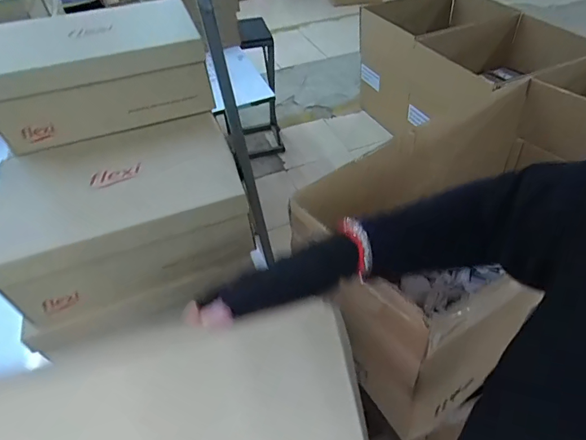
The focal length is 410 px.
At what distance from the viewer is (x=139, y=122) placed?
2.490 ft

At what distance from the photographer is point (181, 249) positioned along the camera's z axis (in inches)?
25.04

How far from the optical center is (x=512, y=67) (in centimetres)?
218.2

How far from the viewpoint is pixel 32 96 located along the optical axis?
0.68m

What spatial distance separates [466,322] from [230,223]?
1.207 feet

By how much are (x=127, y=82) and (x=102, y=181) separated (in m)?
0.18

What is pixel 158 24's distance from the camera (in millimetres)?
896

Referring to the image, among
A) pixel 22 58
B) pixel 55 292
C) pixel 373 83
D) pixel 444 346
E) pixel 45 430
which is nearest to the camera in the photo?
pixel 45 430

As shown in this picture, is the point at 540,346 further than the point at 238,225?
No

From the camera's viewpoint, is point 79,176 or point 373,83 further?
point 373,83

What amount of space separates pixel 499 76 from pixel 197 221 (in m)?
2.10

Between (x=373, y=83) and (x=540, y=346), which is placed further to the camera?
(x=373, y=83)

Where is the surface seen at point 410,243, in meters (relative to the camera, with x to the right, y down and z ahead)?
(0.116, 0.023, 0.396)

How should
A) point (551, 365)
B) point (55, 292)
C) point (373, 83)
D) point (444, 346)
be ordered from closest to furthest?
point (551, 365), point (444, 346), point (55, 292), point (373, 83)

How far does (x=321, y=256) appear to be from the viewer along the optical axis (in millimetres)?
372

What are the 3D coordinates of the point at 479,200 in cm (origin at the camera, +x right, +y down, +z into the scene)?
(17.2, -1.8, 36.4)

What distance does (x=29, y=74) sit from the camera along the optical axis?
2.162 ft

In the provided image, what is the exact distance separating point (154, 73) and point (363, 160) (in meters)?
0.39

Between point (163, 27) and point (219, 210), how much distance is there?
52.2 centimetres

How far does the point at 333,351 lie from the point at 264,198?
6.510 ft

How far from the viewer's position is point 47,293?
0.60 meters

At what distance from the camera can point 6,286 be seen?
574 millimetres

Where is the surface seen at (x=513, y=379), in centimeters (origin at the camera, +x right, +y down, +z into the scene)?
(20.0, 14.4, 35.8)
